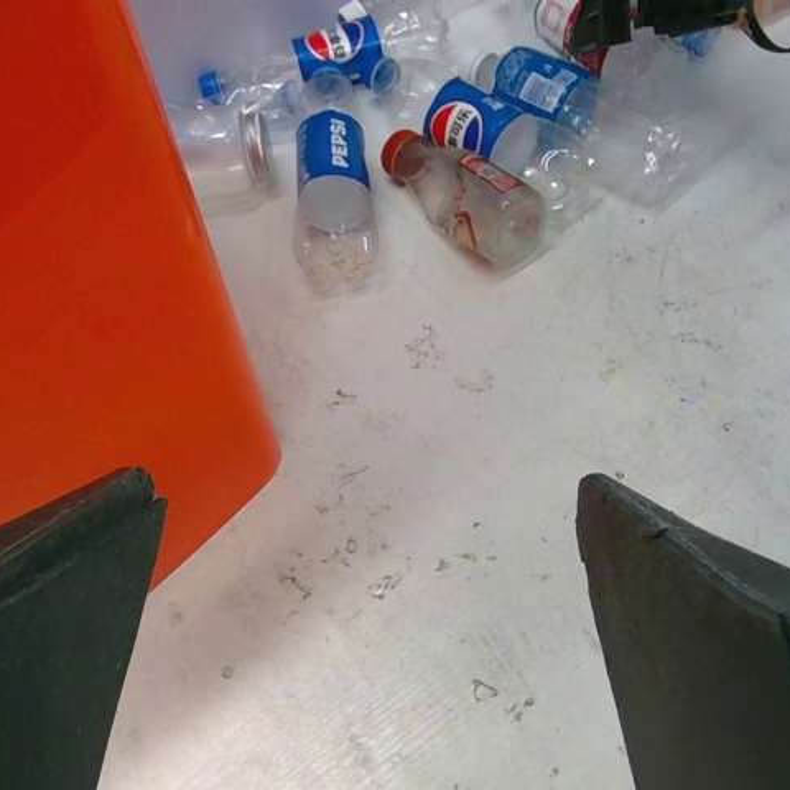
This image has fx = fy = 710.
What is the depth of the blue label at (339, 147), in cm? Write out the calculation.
Physical size ≈ 5.0 cm
Edge pixels: (297, 151), (362, 146)
Size in the image = √((362 - 297)² + (151 - 146)²) = 65 px
Depth = focal length · physical size / size in the image = 710 · 5.0 / 65 = 54.6 cm
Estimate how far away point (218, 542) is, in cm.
44.1
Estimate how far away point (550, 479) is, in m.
0.44
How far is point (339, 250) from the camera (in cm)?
51.0
